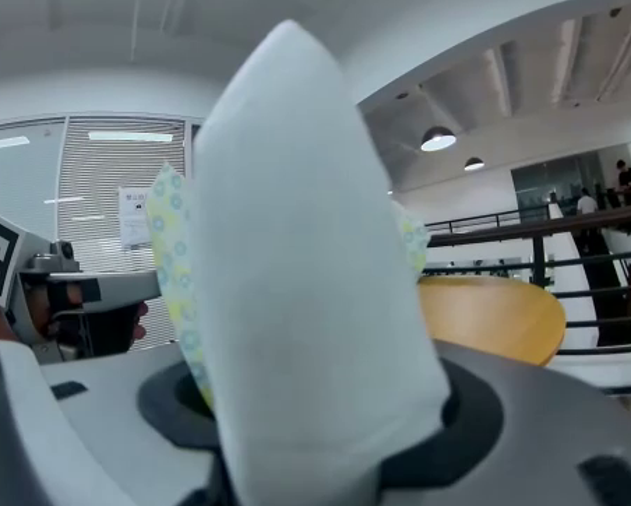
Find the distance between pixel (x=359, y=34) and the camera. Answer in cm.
110.4
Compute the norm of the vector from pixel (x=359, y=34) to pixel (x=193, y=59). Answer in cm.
157.4
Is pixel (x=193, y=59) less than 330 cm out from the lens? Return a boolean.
true
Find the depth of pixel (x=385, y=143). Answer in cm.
446.7
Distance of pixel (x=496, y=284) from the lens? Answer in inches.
28.9
